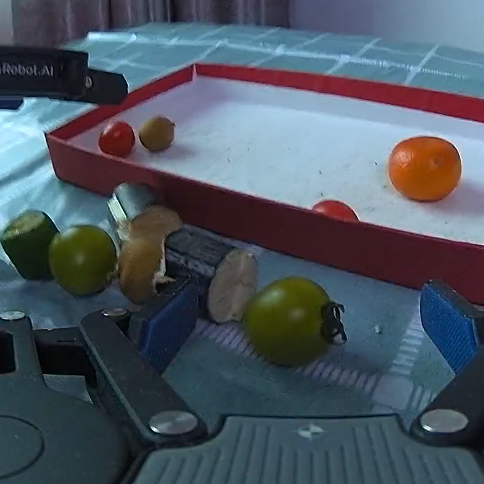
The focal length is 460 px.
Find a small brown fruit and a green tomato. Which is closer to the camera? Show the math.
Small brown fruit: pixel (158, 129), depth ≈ 32.0 cm
Green tomato: pixel (291, 320), depth ≈ 15.9 cm
Compare the depths: 15.9 < 32.0
Answer: green tomato
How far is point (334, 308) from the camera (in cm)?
16.3
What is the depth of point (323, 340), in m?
0.16
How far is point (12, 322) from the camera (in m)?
0.08
